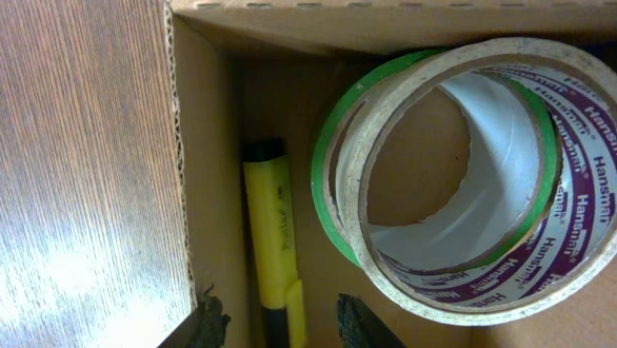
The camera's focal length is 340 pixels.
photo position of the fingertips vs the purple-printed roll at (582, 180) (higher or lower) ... Lower.
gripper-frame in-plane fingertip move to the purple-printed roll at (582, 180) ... 103 mm to the right, 25 mm up.
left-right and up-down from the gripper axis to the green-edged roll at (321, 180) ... 15 mm to the right, 15 mm up.
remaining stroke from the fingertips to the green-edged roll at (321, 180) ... 58 mm.
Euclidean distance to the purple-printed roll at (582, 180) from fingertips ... 112 mm.
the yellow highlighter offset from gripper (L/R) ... 5 mm to the left.
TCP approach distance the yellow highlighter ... 73 mm.
